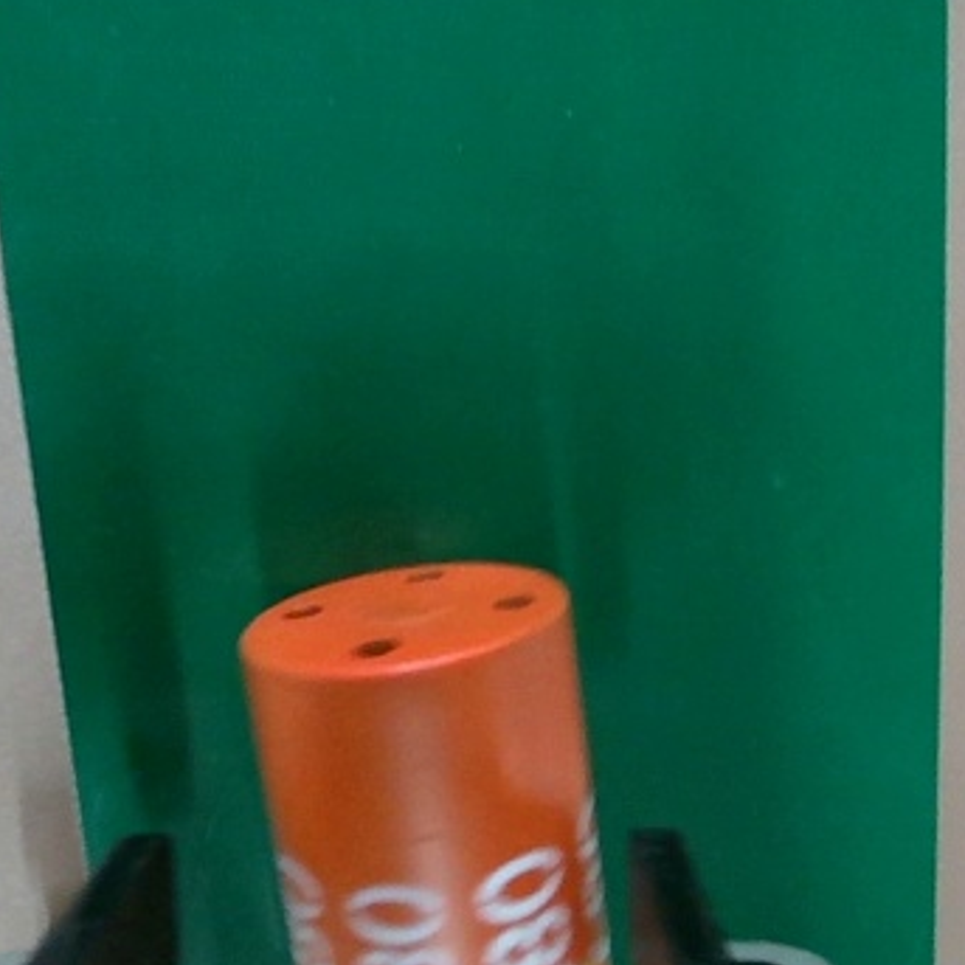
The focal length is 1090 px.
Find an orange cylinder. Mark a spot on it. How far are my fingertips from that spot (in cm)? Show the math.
Where the fingertips would meet: pixel (404, 880), depth ≈ 16.4 cm
Orange cylinder: pixel (417, 707), depth ≈ 12.4 cm
Forward = object depth − fingertip depth = 12.4 − 16.4 = -4.0 cm
Right of the fingertips ≈ 0.4 cm
Down from the fingertips ≈ -3.5 cm
Distance = √(forward² + right² + down²) = √((-4.0)² + 0.4² + (-3.5)²) = 5.3 cm
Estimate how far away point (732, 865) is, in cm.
19.1
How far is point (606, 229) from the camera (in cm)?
16.8
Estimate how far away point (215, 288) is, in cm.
15.6
